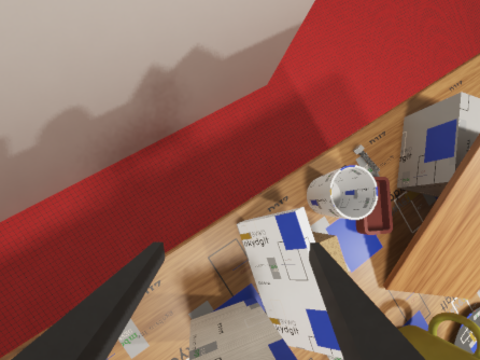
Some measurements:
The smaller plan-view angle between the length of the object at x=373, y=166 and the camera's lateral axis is 45 degrees.
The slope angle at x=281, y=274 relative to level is 57 degrees.
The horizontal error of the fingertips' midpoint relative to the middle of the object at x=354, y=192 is 14.8 centimeters.
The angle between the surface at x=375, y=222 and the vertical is 90 degrees.
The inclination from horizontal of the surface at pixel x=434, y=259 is 31 degrees.
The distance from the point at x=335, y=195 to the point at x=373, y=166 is 7.0 centimeters.
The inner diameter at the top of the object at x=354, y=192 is 5.5 centimeters.
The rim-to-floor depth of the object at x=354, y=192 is 6.4 centimeters.
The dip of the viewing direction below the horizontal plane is 78 degrees.
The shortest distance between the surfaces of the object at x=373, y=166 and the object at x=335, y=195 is 4.8 centimeters.
